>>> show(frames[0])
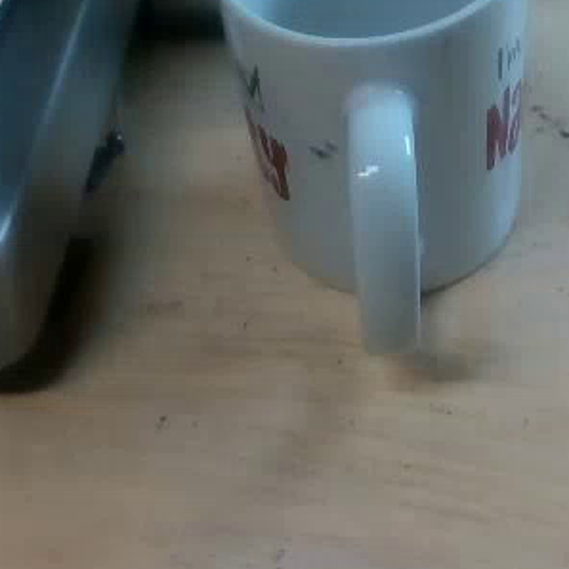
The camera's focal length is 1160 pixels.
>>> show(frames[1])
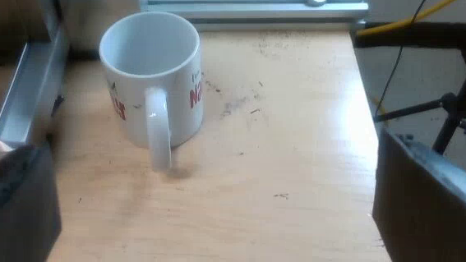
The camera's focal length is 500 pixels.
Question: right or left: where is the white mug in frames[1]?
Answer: left

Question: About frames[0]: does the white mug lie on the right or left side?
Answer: right

